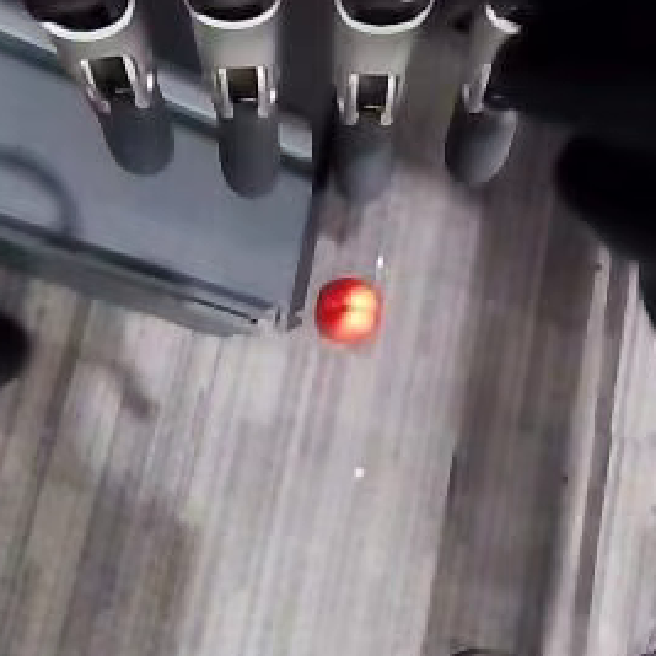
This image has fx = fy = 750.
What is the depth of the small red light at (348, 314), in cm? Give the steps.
Physical size: about 6.0 cm
Edges: (348, 278), (348, 345)
Size in the image = 345 - 278 = 67 px
Depth = focal length * physical size / size in the image = 750 * 6.0 / 67 = 67.2 cm
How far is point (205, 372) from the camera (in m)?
0.642
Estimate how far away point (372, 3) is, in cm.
12.1
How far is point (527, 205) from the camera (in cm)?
84.6
